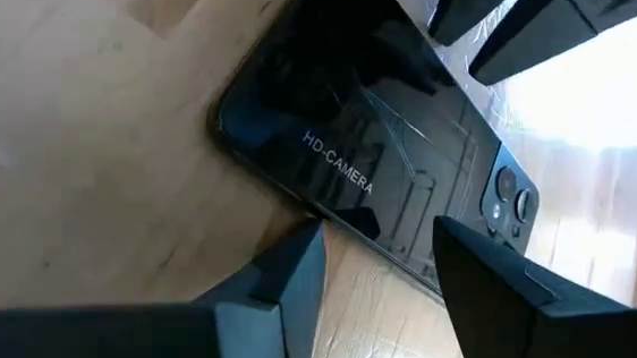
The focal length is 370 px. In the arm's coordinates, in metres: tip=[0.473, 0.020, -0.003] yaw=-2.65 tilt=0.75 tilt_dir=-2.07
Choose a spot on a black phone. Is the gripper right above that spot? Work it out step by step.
Black phone: at (364, 180)
Going straight down, the gripper lands at: (370, 229)
Gap right in the picture: about -0.003 m
Gap up in the picture: about 0.015 m
Picture right, in the arm's axes = (cos(yaw), sin(yaw)) = (cos(-2.65), sin(-2.65)) = (-0.882, -0.472)
Picture up, in the arm's axes = (-sin(yaw), cos(yaw)) = (0.472, -0.882)
Move = gap right * picture right + gap up * picture up = -0.003 * (-0.882, -0.472) + 0.015 * (0.472, -0.882) = (0.010, -0.012) m
New position = tip + move = (0.473, 0.020) + (0.010, -0.012) = (0.483, 0.008) m
Distance to move = sqrt(0.010^2 + (-0.012)^2) = 0.016 m
Lined up (within 0.02 m)? 0.016 < 0.02, so yes
